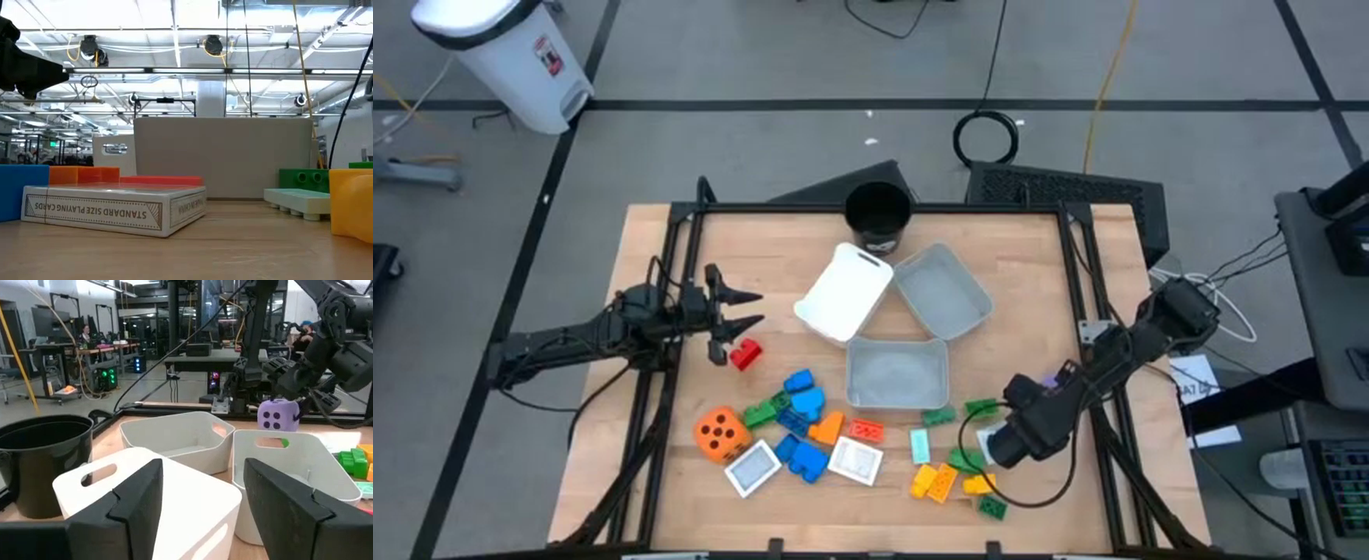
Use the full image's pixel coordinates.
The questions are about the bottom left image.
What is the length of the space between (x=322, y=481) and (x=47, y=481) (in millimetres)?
403

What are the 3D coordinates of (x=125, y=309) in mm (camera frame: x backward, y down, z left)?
(-5320, -2357, 1301)

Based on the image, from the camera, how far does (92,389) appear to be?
4526 mm

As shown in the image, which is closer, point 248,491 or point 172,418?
point 248,491

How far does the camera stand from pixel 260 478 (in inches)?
3.47

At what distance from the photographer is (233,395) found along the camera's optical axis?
745mm

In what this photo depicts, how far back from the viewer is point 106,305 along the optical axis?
17.101 feet

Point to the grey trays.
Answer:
(292, 470)

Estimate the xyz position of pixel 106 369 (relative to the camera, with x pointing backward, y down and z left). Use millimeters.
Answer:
(-4568, -917, 1474)

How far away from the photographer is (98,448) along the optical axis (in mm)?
591

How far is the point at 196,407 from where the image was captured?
0.87 m

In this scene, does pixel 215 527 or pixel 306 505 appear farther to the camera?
pixel 215 527

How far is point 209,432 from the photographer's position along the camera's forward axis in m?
0.56

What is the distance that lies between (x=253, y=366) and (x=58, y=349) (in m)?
4.44

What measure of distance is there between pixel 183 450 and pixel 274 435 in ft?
0.68

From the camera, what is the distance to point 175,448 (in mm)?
572

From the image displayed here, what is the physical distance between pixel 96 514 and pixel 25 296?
239.58 inches

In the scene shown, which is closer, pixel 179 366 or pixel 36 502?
pixel 36 502
